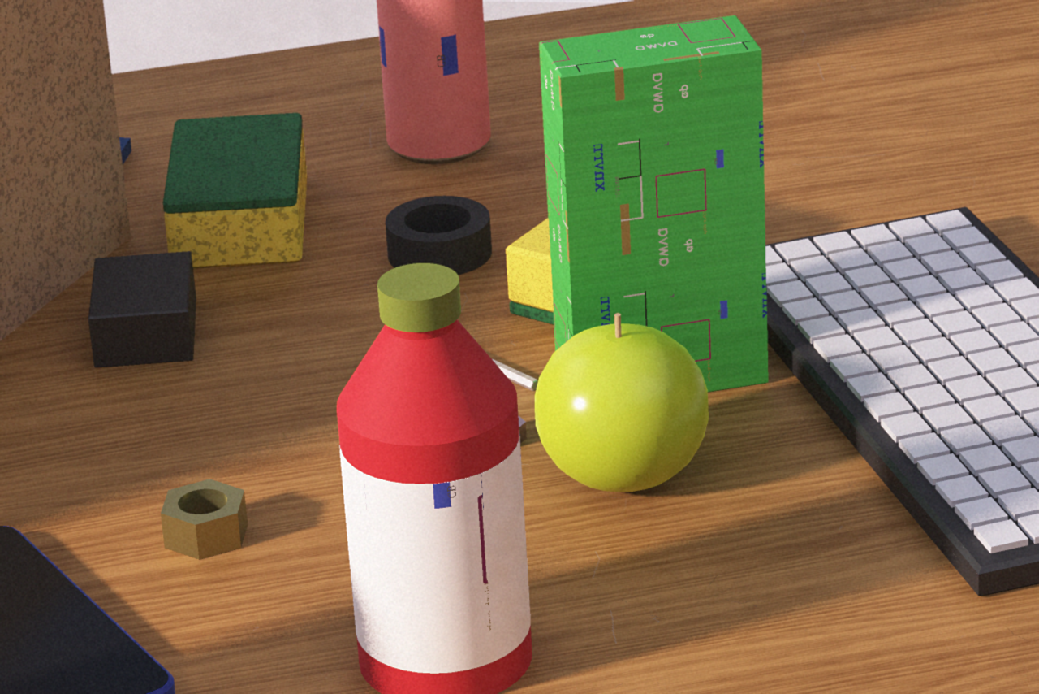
What's the straight distance from the box at x=143, y=310 over to the bottle at x=433, y=500? Roughly is fine. Answer: 0.3 m
i need the depth for the keyboard
Roughly is fine. Answer: 1.5 m
Find the depth of the box at x=143, y=310. Roughly is fine. Answer: 1.6 m
